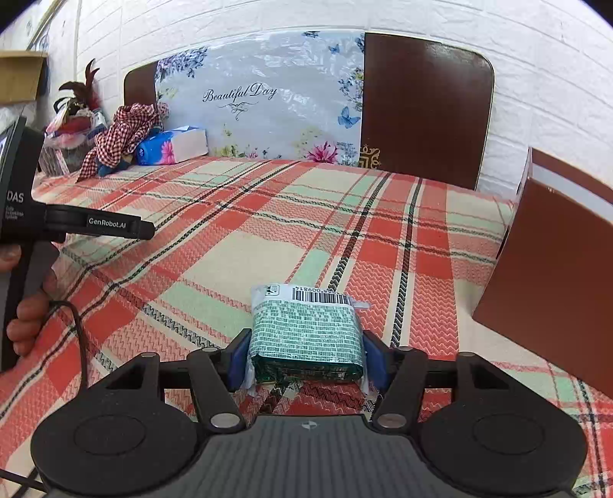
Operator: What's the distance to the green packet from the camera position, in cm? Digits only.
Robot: 12
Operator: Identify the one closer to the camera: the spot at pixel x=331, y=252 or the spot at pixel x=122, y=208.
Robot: spot at pixel x=331, y=252
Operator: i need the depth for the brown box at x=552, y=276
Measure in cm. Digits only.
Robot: 12
